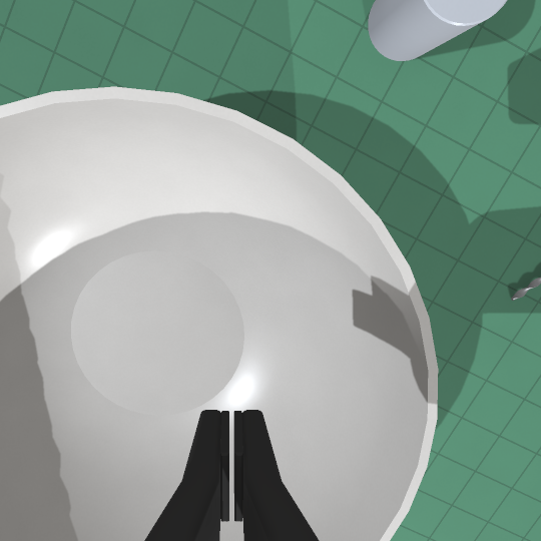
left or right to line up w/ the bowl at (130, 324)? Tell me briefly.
Measured against the claw, the bowl lies left.

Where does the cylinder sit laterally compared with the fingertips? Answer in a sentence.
Measured sideways from the fingers, the position of the cylinder is 6.0 centimetres right.

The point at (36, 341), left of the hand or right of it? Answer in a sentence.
With the gripper as reference, the point at (36, 341) sits to the left.

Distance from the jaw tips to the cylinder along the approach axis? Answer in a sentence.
The approach depth from the fingertips to the cylinder is about 7.7 centimetres.

